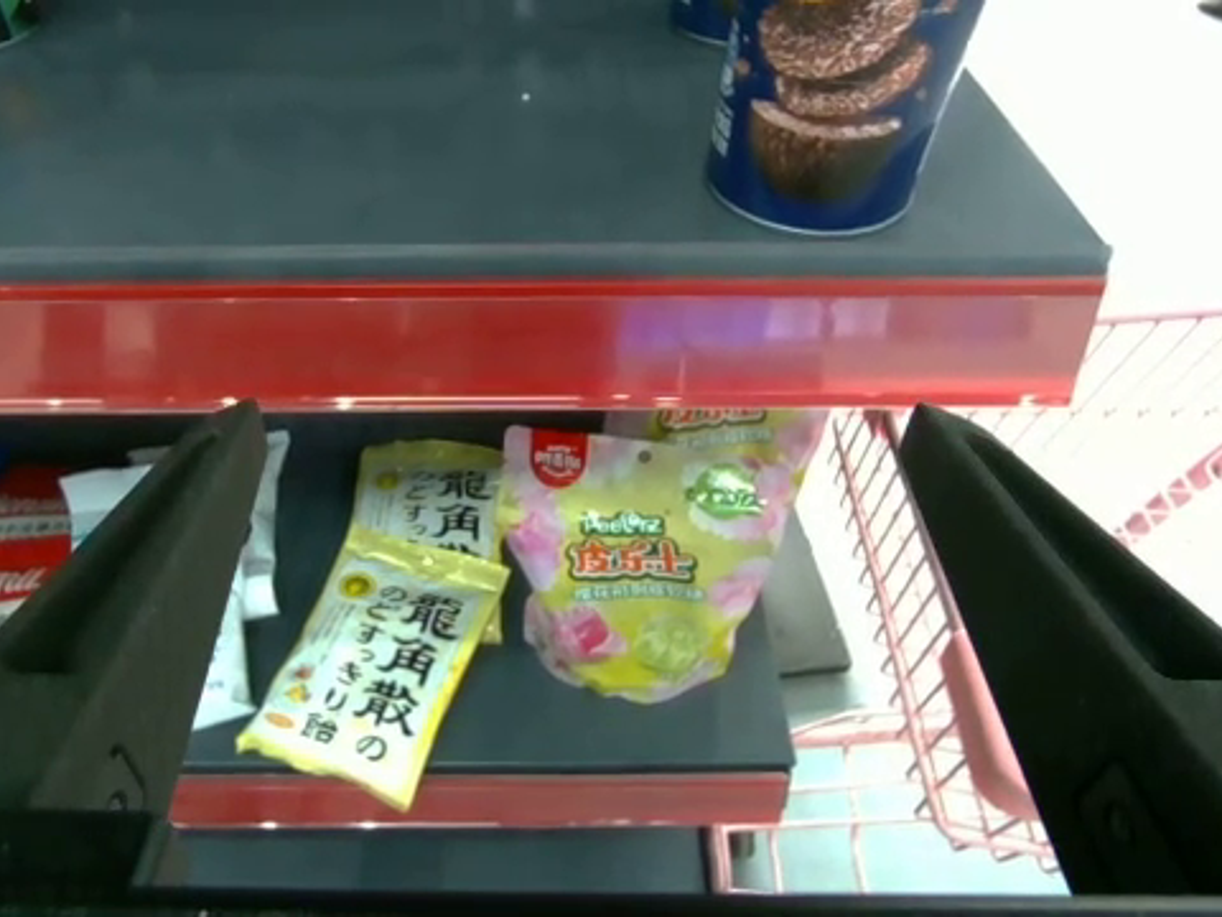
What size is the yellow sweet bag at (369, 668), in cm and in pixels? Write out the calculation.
True size ≈ 18.1 cm
Edge pixels: (323, 773), (423, 547)
Size in the image = √((423 − 323)² + (773 − 547)²) = 247 px
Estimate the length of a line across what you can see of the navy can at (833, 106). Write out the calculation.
True size ≈ 5.9 cm
Edge pixels: (722, 87), (935, 124)
Size in the image = √((935 − 722)² + (124 − 87)²) = 216 px
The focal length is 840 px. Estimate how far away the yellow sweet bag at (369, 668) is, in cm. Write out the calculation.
Distance from the camera = focal length × true size / size in the image = 840 × 18.1 / 247 = 61.6 cm
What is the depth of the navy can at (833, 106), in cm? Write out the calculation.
Distance from the camera = focal length × true size / size in the image = 840 × 5.9 / 216 = 22.9 cm
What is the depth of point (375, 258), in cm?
24.1
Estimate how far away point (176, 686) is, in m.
0.091
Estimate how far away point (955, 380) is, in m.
0.259
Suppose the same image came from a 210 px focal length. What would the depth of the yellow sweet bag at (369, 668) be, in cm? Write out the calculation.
Distance from the camera = focal length × true size / size in the image = 210 × 18.1 / 247 = 15.4 cm
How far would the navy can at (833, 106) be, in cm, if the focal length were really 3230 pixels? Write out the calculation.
Distance from the camera = focal length × true size / size in the image = 3230 × 5.9 / 216 = 88.2 cm
